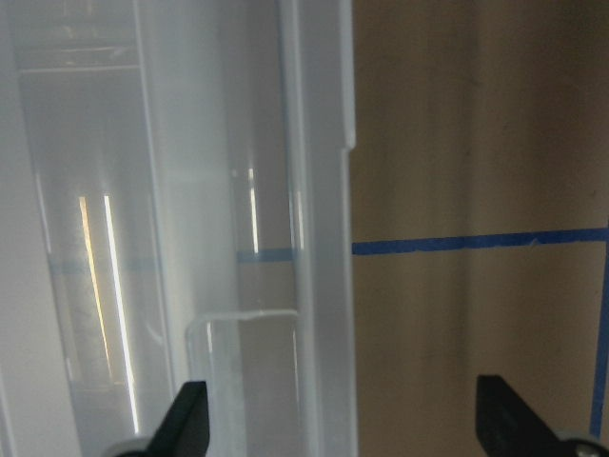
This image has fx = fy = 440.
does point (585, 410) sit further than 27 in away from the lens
No
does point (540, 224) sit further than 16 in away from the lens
No
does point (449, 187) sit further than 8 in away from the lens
Yes
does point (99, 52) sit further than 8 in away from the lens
Yes
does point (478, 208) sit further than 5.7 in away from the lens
Yes
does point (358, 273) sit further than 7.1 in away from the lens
Yes
